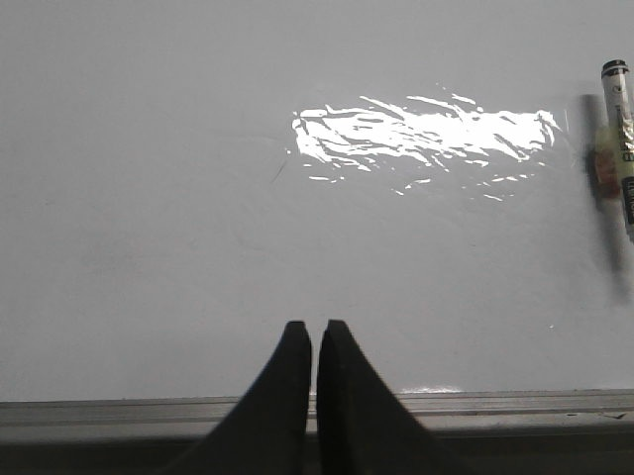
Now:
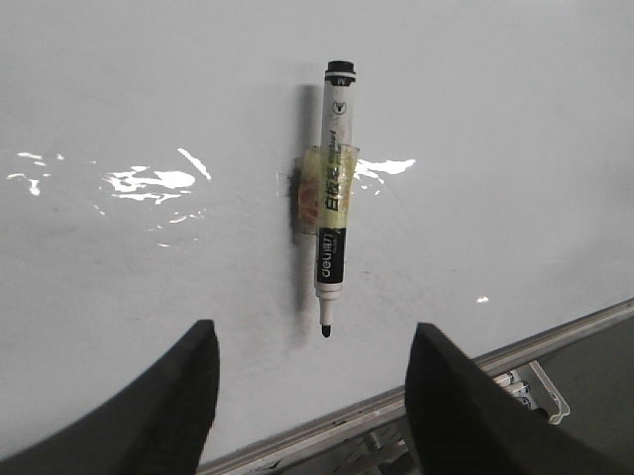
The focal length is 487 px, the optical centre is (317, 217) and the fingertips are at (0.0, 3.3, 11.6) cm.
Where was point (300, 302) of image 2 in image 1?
[616, 262]
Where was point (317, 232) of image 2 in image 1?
[620, 186]
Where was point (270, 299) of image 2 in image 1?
[585, 253]
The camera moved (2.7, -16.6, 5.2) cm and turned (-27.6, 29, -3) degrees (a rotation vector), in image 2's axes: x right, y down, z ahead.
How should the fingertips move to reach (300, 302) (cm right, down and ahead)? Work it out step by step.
In image 1: (616, 262)
Lens distortion: small
With the camera's turn undone = (616, 262) rotated by (27.6, -29, 3) degrees = (347, 33)
Disparity in y = 33 − 302 = -269 px
Pixels from centre = 33 − 217 = -184 px
Depth = (focal length × move down − pixels from centre × move ahead) / disparity = (487 × (-16.6) − (-184) × 5.2) / (-269) = (-8084.2 − (-956.8)) / (-269) = -7127.4 / (-269) = 26.5 cm
Right of the camera = (x − centre x) × depth / focal length = (300 − 317) × 26.5 / 487 = -0.9 cm
Down from the camera = (y − centre y) × depth / focal length = (302 − 217) × 26.5 / 487 = 4.6 cm
From the fingertips = (right, down, depth) − fingertips = (-0.9, 4.6, 26.5) − (0.0, 3.3, 11.6) = (-0.9, 1.3, 14.9) cm
Is that point where the fingertips would close? no
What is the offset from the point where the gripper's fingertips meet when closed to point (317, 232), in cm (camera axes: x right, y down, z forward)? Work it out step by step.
In image 1: (620, 186)
Lens distortion: small
With the camera's turn undone = (620, 186) rotated by (27.6, -29, 3) degrees = (365, -44)
Disparity in y = -44 − 232 = -276 px
Pixels from centre = -44 − 217 = -261 px
Depth = (focal length × move down − pixels from centre × move ahead) / disparity = (487 × (-16.6) − (-261) × 5.2) / (-276) = (-8084.2 − (-1357.2)) / (-276) = -6727 / (-276) = 24.4 cm
Right of the camera = (x − centre x) × depth / focal length = (317 − 317) × 24.4 / 487 = 0.0 cm
Down from the camera = (y − centre y) × depth / focal length = (232 − 217) × 24.4 / 487 = 0.8 cm
From the fingertips = (right, down, depth) − fingertips = (0.0, 0.8, 24.4) − (0.0, 3.3, 11.6) = (0.0, -2.5, 12.8) cm
Is that point where the fingertips would close? no
